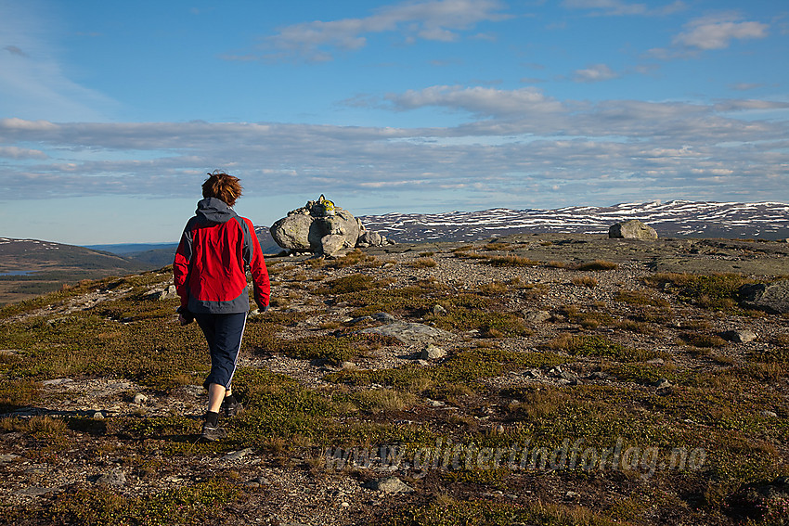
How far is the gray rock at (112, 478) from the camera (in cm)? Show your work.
Edges: (95, 481), (126, 481)
True size ≈ 38.2 cm
Size in pixels = 126 - 95 = 31 px
Focal length ≈ 510 px
Distance from the camera = focal length × true size / size in pixels = 510 × 38.2 / 31 = 628.5 cm
